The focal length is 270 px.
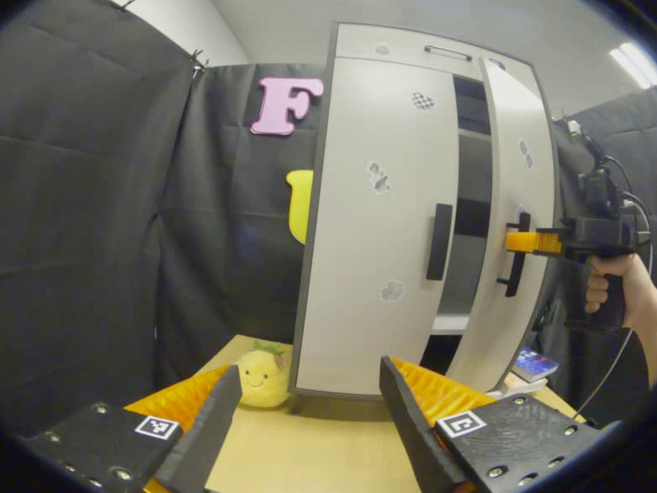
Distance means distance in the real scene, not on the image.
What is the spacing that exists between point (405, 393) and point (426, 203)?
1.459 feet

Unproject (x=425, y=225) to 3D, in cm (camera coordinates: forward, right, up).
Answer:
(50.1, 19.0, 4.3)

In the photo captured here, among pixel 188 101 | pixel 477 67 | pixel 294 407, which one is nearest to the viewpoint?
pixel 477 67

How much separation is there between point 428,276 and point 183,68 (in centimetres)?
141.9

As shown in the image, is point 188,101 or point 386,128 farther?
point 188,101

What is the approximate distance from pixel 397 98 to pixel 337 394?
765 mm

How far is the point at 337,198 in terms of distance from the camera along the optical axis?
49.0 cm

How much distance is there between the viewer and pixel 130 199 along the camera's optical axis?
779mm

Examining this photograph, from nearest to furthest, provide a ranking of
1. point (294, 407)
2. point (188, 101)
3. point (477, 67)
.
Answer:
point (477, 67) → point (294, 407) → point (188, 101)

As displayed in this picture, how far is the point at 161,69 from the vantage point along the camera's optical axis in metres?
0.75

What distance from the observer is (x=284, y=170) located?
1.01 metres

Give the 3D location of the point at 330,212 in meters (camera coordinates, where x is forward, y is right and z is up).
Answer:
(0.494, 0.004, 0.071)

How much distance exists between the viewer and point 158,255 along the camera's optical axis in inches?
37.94

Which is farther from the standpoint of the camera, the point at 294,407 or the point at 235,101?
the point at 235,101

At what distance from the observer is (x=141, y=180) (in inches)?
32.19

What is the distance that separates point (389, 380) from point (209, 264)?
103.1 cm

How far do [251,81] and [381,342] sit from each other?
4.131 ft

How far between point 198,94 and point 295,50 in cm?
145.8

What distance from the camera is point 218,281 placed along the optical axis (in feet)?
3.40

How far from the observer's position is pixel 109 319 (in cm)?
68.9

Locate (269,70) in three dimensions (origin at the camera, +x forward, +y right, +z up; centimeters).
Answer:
(97.4, -25.6, 92.7)

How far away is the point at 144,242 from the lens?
2.852 feet
